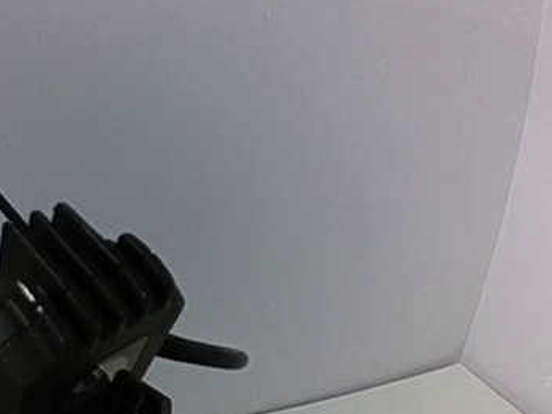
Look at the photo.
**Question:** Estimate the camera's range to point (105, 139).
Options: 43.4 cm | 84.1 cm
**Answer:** 43.4 cm

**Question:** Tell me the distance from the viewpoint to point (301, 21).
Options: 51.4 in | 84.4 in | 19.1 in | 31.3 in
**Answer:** 19.1 in

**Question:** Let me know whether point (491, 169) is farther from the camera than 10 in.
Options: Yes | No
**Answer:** Yes

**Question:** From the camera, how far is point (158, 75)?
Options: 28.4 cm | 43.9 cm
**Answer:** 43.9 cm

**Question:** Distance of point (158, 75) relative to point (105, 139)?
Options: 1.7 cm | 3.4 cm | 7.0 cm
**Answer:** 7.0 cm

